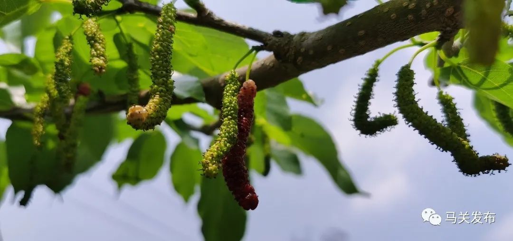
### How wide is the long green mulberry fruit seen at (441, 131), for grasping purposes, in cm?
1.3 cm

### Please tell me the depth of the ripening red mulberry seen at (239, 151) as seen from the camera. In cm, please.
42.0 cm

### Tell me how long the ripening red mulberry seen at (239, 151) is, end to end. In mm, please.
73 mm

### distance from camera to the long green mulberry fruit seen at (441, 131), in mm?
432 mm

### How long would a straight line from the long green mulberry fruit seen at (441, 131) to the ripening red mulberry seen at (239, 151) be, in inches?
4.9 in

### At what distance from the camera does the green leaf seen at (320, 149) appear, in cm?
63.9 cm

